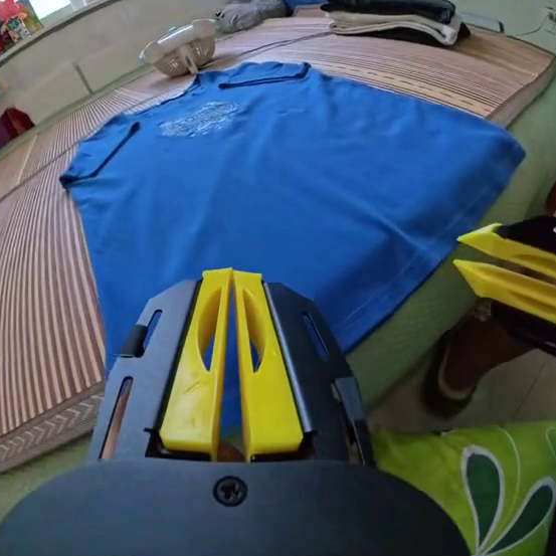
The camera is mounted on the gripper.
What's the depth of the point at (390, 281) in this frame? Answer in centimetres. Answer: 30.3 cm
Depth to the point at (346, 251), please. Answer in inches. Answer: 12.3 in
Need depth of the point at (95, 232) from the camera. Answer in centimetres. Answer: 37.5 cm
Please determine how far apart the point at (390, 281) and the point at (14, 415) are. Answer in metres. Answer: 0.478 m
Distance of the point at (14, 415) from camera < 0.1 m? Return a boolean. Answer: false
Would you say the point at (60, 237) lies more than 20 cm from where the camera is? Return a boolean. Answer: true
